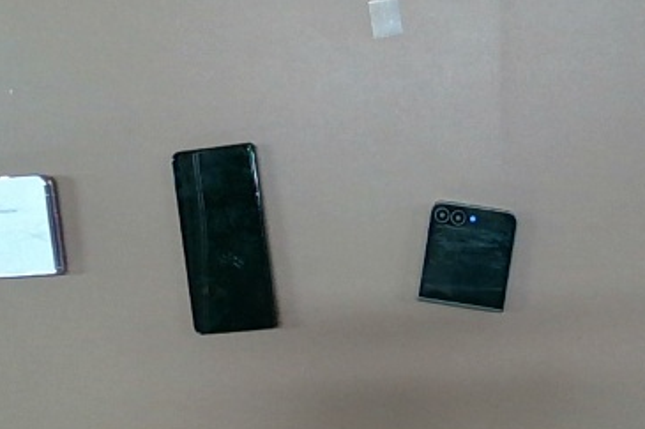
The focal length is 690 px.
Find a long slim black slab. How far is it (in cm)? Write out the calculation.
Location: (225, 240)
Opposite edges: (213, 148), (237, 330)
Apparent size = √((237 - 213)² + (330 - 148)²) = 184 px
Real size ≈ 15.5 cm
Distance = focal length · real size / apparent size = 690 · 15.5 / 184 = 58.1 cm
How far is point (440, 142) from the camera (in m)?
0.562
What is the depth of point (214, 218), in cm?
57.4
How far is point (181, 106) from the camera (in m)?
0.572
